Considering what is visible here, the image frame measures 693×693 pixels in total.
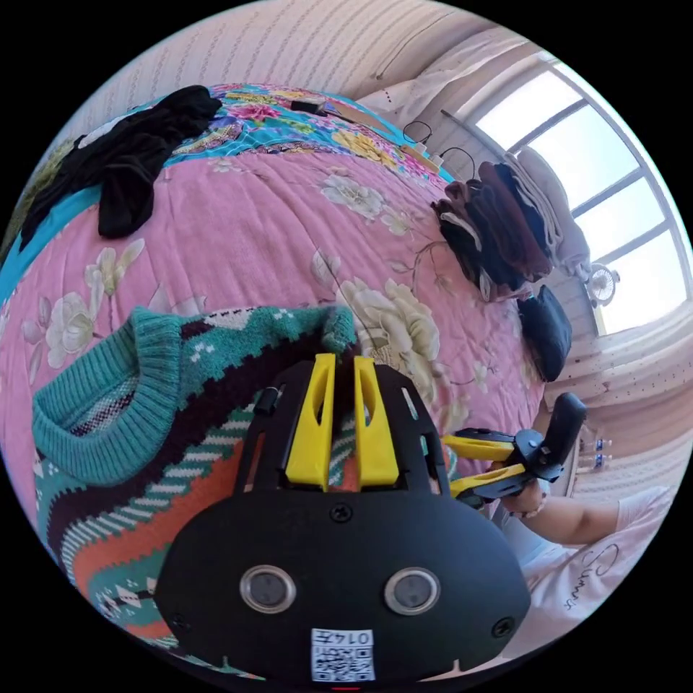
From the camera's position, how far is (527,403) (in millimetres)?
362

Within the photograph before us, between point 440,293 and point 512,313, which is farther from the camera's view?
point 512,313

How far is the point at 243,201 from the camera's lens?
6.70 inches

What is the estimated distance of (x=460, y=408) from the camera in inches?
9.35

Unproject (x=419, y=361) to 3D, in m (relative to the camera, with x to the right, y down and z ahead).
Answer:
(0.083, 0.008, 0.229)

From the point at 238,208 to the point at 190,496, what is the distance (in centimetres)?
26.3

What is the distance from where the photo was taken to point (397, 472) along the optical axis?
6.2 centimetres

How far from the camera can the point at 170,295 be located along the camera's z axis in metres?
0.12

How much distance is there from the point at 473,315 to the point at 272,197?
0.35 metres

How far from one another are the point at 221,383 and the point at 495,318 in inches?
18.60

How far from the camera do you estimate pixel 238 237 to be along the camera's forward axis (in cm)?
16.0

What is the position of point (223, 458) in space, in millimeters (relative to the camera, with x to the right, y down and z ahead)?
(-85, 71, 112)

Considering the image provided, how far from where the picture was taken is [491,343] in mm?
322

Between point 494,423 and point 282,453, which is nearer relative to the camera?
point 282,453

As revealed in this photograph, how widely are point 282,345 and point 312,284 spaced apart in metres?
0.07

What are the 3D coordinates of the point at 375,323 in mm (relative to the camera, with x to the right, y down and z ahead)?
(28, -32, 214)

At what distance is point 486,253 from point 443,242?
3.66 inches

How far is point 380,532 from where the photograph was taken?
0.134ft

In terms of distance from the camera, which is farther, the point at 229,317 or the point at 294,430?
the point at 229,317

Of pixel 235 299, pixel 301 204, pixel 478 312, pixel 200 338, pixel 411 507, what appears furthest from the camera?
pixel 478 312

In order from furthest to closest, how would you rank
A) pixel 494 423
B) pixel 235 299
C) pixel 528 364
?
pixel 528 364 > pixel 494 423 > pixel 235 299

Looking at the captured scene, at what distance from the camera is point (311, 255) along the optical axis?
7.61 inches

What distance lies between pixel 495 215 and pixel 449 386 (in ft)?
1.14
